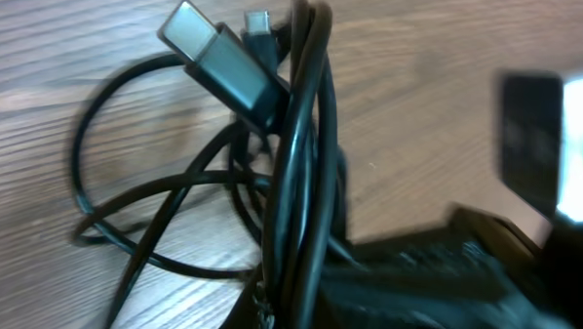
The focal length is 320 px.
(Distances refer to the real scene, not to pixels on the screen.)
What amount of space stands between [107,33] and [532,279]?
26.4 cm

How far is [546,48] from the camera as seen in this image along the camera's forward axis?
1.452 feet

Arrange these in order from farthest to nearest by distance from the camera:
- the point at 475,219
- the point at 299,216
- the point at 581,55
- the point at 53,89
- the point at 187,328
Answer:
the point at 581,55 → the point at 187,328 → the point at 53,89 → the point at 475,219 → the point at 299,216

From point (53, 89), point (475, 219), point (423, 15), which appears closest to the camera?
point (475, 219)

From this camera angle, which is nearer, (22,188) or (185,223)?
(22,188)

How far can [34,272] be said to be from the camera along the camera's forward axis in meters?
0.216

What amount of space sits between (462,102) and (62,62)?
15.70 inches

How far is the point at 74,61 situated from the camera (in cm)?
20.8

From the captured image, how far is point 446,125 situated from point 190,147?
294 millimetres

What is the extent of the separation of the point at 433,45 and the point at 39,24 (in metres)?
0.351

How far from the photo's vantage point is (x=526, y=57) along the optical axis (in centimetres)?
42.6

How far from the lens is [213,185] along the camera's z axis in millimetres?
262

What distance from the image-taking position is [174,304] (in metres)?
0.263

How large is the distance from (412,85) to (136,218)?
29.9 centimetres

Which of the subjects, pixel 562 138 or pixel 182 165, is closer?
pixel 562 138

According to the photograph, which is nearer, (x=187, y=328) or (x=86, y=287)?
(x=86, y=287)

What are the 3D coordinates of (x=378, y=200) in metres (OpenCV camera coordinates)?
(0.095, 0.039, 0.346)

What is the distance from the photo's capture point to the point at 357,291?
9.5 cm

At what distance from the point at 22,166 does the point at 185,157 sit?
10.3 centimetres

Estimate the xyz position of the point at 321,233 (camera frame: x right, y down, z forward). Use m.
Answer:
(0.007, 0.016, 0.072)

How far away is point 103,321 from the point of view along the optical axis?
240 mm

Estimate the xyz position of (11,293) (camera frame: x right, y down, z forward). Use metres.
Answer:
(-0.190, 0.087, 0.212)

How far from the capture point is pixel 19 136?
201 millimetres
